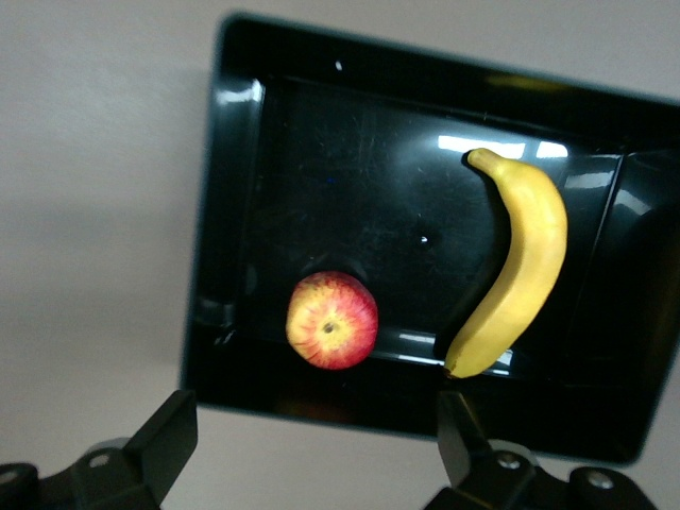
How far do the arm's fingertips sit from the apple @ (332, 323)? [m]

about 0.132m

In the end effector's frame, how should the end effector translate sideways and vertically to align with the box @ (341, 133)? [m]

right by 0.009m; up by 0.148m

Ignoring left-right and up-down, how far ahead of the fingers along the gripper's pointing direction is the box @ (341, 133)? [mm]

about 180mm

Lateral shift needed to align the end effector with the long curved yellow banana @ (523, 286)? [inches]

right by 5.8in

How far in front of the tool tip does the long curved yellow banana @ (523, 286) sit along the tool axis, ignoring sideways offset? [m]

about 0.152m

